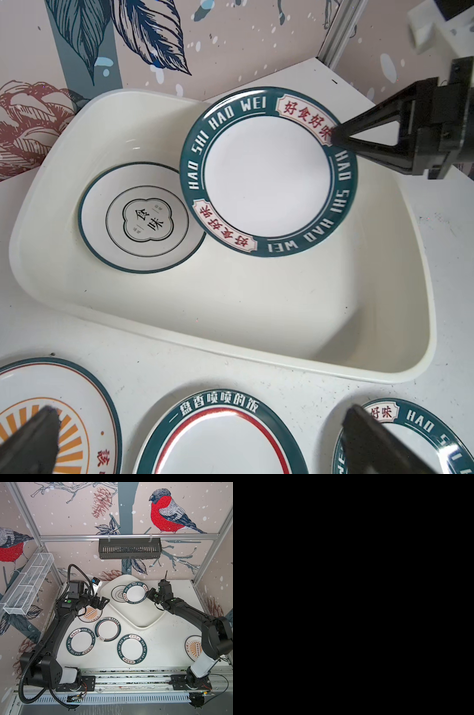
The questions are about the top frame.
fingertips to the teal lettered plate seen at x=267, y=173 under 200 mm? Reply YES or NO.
NO
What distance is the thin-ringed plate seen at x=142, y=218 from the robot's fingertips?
Approx. 34.9 cm
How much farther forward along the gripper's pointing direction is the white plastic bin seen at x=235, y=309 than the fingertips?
Approx. 25.0 cm
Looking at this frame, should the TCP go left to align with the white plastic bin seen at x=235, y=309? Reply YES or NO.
NO
